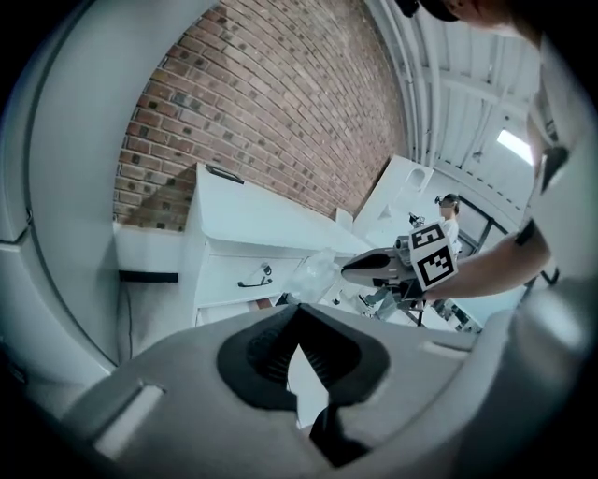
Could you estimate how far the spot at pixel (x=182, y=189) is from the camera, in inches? 20.9in
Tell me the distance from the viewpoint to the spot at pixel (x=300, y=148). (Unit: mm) 801mm
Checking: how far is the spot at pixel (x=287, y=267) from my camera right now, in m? 0.446m
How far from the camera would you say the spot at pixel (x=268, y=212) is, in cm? 41.5cm
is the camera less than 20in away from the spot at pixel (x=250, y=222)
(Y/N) Y
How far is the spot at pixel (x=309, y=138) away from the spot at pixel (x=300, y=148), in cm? 9.3cm
